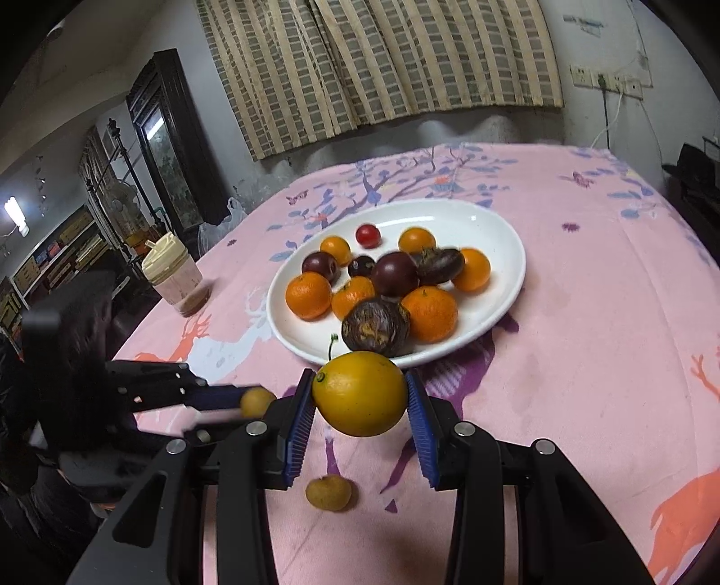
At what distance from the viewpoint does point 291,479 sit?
6.7cm

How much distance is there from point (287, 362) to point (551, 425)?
21.9cm

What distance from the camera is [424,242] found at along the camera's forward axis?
0.869 feet

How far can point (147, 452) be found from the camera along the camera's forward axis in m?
0.099

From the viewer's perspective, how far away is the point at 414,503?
12.8 cm

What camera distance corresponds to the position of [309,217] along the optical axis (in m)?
0.505

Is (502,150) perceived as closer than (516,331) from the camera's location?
No

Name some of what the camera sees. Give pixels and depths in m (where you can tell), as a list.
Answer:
- white plate (504,228): 0.243 m
- lidded jar (173,281): 0.344 m
- pink cloth (607,293)
- yellow lemon (360,393): 0.100 m

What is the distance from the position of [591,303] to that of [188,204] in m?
1.936

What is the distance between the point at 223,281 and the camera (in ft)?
1.398

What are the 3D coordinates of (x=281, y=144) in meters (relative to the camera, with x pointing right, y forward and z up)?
(-0.371, 1.093, 0.754)

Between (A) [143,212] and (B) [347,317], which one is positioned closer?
(B) [347,317]

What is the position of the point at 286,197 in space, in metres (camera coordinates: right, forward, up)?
(-0.194, 0.656, 0.280)

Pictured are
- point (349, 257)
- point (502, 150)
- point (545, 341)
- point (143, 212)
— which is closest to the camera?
point (545, 341)

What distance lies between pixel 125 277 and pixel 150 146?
2.368 m

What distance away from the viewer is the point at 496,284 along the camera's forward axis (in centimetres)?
22.3

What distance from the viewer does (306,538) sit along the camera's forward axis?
0.123 meters

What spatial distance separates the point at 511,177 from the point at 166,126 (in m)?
1.752
